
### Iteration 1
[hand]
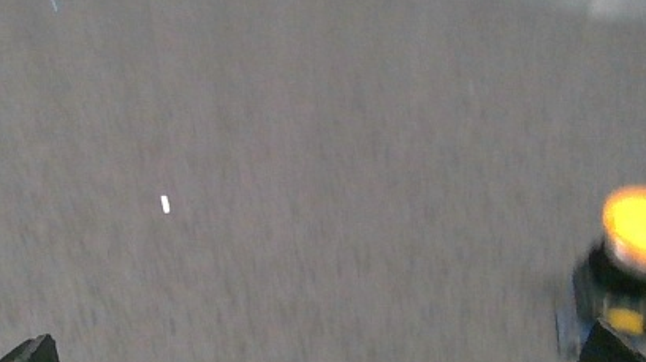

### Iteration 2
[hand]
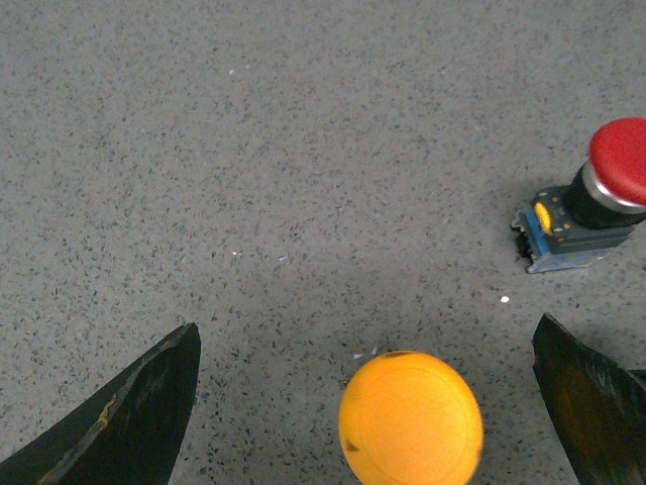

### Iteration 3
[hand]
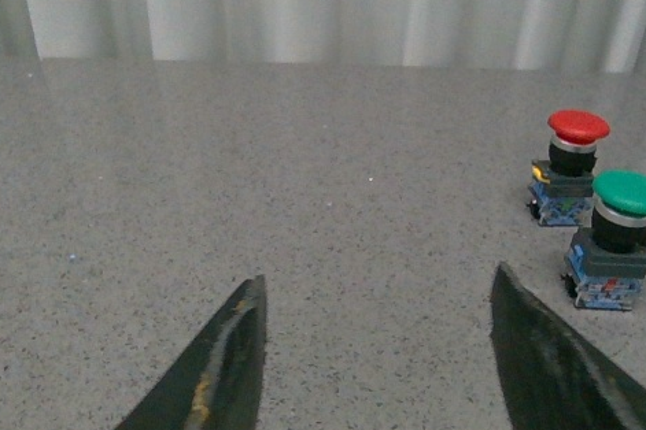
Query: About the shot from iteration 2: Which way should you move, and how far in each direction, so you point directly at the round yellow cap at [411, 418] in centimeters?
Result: right by 1.3 cm; down by 1.8 cm
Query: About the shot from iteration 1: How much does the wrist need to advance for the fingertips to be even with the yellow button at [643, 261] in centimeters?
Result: 12.3 cm
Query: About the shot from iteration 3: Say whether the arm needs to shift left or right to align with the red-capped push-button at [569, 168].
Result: right
